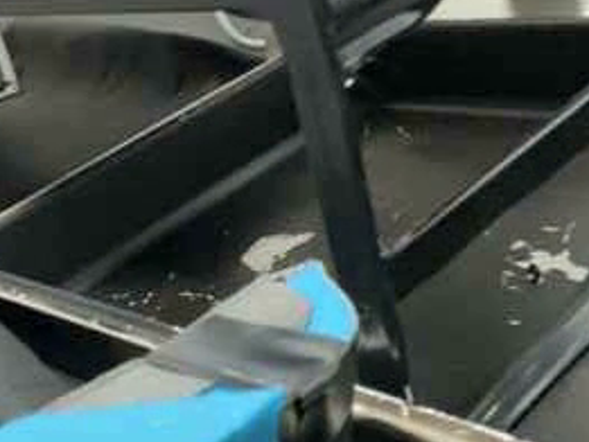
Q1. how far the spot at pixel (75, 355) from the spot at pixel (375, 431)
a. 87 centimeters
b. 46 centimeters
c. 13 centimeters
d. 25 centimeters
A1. c

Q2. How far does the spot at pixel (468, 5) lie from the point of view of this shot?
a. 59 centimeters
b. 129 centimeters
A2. a

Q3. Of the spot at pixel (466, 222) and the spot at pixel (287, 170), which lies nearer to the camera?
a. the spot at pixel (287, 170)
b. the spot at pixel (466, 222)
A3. b

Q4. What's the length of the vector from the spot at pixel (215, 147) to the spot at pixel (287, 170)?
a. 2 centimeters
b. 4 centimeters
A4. b

